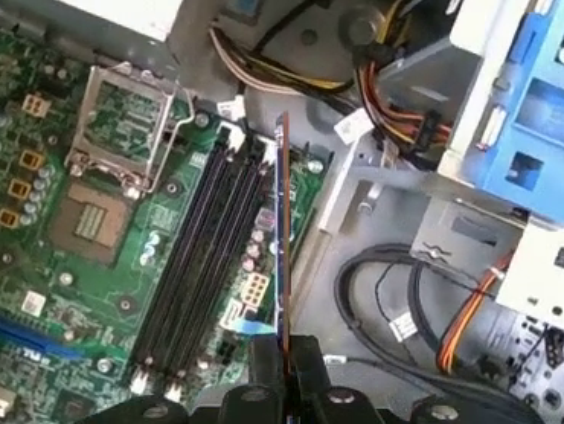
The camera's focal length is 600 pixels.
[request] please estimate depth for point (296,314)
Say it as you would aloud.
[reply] Thirty-eight centimetres
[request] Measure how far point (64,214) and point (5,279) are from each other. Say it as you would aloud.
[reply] Five centimetres
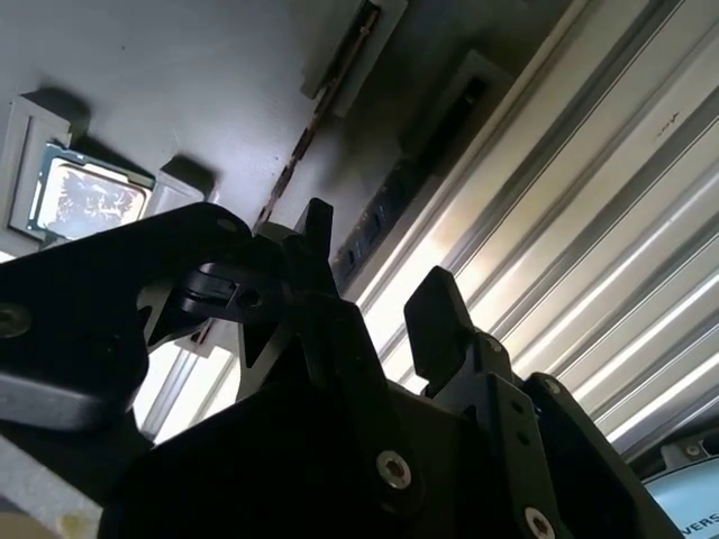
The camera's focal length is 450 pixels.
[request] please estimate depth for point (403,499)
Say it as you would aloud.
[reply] Six centimetres
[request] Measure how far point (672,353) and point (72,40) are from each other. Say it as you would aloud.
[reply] Twenty-eight centimetres
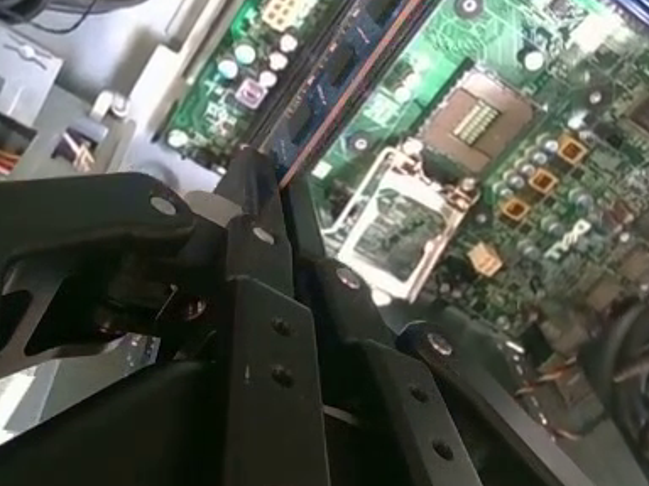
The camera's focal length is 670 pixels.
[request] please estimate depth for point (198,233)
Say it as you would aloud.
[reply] Twelve centimetres
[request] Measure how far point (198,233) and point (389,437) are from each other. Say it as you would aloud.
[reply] Five centimetres
